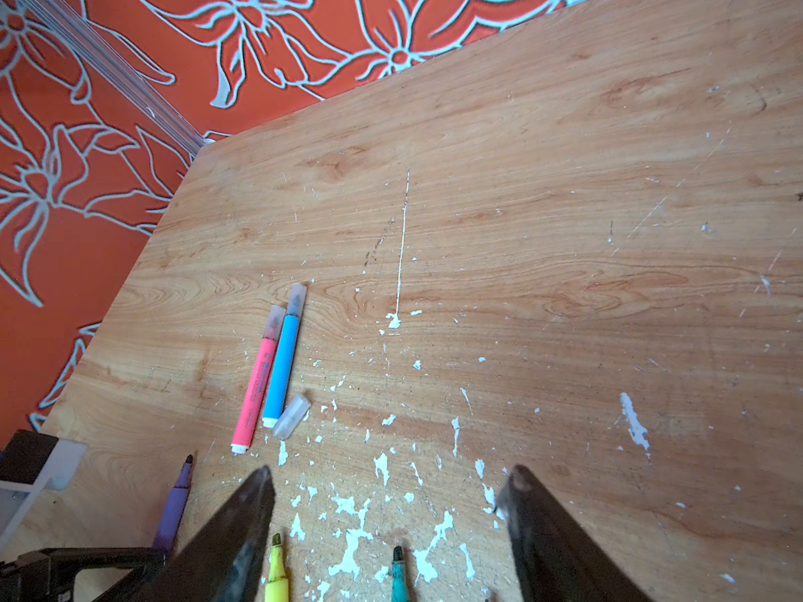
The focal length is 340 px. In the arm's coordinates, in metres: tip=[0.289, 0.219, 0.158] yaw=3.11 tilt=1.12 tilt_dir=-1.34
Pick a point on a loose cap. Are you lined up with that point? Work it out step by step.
Loose cap: at (292, 415)
Where the gripper would land if lowered vertically: (502, 506)
Gap right in the image: about -0.161 m
Gap up in the image: about 0.067 m
Image right, in the arm's axes = (cos(yaw), sin(yaw)) = (cos(3.11), sin(3.11)) = (-1.000, 0.032)
Image up, in the arm's axes = (-sin(yaw), cos(yaw)) = (-0.032, -1.000)
Move = gap right * image right + gap up * image up = -0.161 * (-1.000, 0.032) + 0.067 * (-0.032, -1.000) = (0.159, -0.072) m
Goal = tip + move = (0.289, 0.219) + (0.159, -0.072) = (0.448, 0.147) m
Distance to move = sqrt(0.159^2 + (-0.072)^2) = 0.175 m
Lined up (within 0.02 m)? 0.175 >= 0.02, so no
